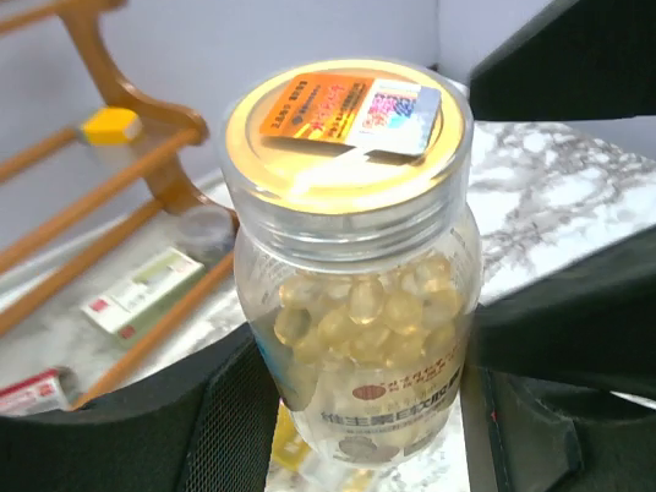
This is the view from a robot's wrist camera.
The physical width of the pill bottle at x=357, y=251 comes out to 0.046 meters.
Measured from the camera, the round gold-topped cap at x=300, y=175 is 0.063 meters away.
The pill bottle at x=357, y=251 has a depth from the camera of 0.068 meters.
